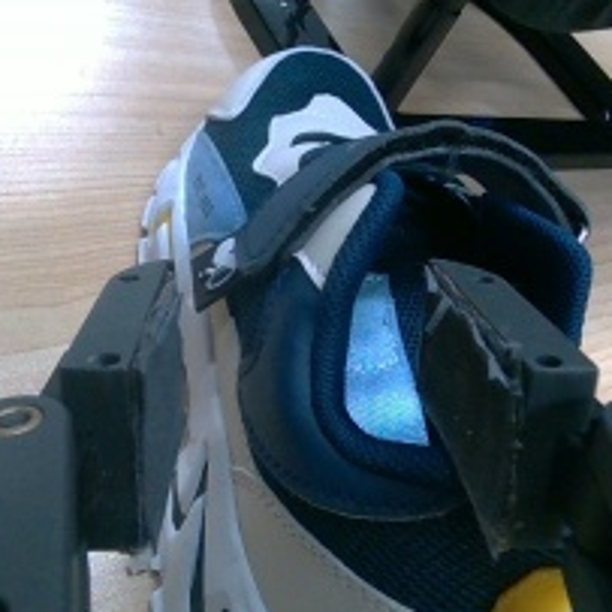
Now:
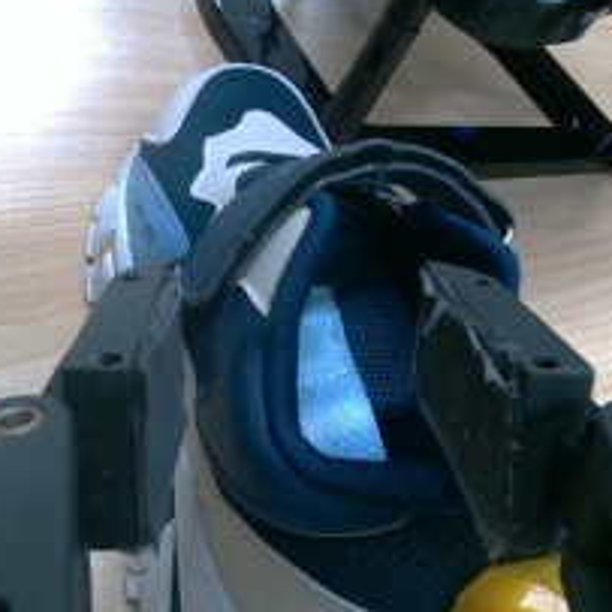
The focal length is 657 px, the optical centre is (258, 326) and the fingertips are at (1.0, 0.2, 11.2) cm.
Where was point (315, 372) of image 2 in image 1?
[364, 359]
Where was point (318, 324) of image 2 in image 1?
[371, 310]
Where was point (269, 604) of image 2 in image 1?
[298, 590]
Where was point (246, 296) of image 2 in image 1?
[301, 268]
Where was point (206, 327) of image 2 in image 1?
[256, 298]
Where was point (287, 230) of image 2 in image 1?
[350, 205]
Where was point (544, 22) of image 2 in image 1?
[588, 6]
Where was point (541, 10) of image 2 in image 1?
out of view
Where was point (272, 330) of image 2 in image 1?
[326, 303]
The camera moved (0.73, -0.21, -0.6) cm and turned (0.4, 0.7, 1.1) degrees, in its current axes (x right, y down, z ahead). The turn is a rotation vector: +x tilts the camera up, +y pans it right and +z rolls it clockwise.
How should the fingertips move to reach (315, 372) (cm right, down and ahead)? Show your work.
Match in image 1: (364, 359)
Lens distortion: small
Corrected for the turn = (364, 359) rotated by (-0.4, -0.7, -1.1) degrees = (356, 362)
Shift in x = 356 − 315 = 41 px
Pixels from centre = 356 − 258 = 98 px
Depth = (focal length × move right − pixels from centre × move ahead) ÷ shift = (657 × 0.73 − 98 × (-0.6)) ÷ 41 = (479.61 − (-58.8)) ÷ 41 = 538.41 ÷ 41 = 13.1 cm
Right of the camera = (x − centre x) × depth ÷ focal length = (315 − 258) × 13.1 ÷ 657 = 1.1 cm
Down from the camera = (y − centre y) × depth ÷ focal length = (372 − 326) × 13.1 ÷ 657 = 0.9 cm
From the fingertips = (right, down, depth) − fingertips = (1.1, 0.9, 13.1) − (1.0, 0.2, 11.2) = (0.1, 0.7, 1.9) cm
Between the fingers? no
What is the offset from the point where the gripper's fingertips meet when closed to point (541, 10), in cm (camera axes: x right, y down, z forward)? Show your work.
Match in image 1: out of view, so can't triangulate
Depth by eye ≈ 23.0 cm
Right of the camera ≈ 10.0 cm
Down from the camera ≈ -11.2 cm
From the fingertips = (right, down, depth) − fingertips = (10.0, -11.2, 23.0) − (1.0, 0.2, 11.2) = (9.0, -11.4, 11.8) cm
Between the fingers? no
